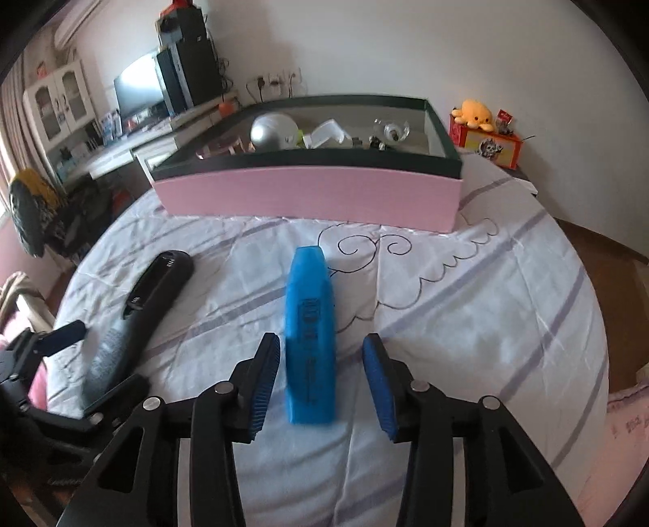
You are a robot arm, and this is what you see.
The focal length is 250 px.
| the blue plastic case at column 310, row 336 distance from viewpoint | 11.5cm |
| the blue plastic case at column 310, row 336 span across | 2.5cm |
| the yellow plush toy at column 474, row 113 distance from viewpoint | 71.1cm |
